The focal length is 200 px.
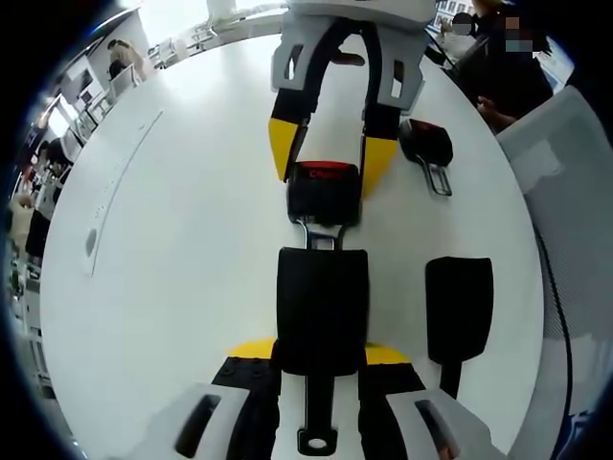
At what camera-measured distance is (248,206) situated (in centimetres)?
15.5

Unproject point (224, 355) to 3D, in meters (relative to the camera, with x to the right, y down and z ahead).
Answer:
(-0.066, 0.078, 0.121)

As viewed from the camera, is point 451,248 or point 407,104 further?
point 451,248

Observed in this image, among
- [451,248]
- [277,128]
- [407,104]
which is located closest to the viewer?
[407,104]

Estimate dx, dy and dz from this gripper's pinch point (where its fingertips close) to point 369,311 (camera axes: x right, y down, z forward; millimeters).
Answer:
(33, -14, 15)

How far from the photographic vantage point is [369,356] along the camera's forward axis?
0.293 feet

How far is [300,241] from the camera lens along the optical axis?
14.6cm

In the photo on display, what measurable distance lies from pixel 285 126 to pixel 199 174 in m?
0.105

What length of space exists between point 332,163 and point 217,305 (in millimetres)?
132

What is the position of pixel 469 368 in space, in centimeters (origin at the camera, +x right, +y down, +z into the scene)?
(13.2, 10.4, 11.2)

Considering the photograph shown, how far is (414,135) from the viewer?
0.497 feet

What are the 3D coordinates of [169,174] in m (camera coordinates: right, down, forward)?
(-0.161, -0.079, 0.170)

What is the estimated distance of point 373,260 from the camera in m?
0.141

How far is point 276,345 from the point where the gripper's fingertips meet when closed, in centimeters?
3.0

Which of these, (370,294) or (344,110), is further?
(344,110)

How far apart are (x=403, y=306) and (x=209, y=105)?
330mm

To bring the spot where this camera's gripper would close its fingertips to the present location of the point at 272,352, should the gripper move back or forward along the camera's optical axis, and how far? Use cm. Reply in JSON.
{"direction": "back", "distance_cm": 2.6}

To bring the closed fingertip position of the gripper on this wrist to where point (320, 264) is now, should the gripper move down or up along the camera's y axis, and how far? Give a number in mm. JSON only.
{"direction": "up", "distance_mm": 49}

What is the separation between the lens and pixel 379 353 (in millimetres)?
91

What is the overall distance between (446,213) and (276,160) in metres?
0.151

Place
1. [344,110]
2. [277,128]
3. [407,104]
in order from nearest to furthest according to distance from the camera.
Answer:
[407,104] < [277,128] < [344,110]

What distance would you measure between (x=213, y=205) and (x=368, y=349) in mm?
159

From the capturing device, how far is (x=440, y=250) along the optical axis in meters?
0.143

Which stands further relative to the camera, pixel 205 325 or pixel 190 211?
pixel 190 211

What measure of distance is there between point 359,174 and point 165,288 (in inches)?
7.15

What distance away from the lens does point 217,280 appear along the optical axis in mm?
137

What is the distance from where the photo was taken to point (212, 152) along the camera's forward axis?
175mm
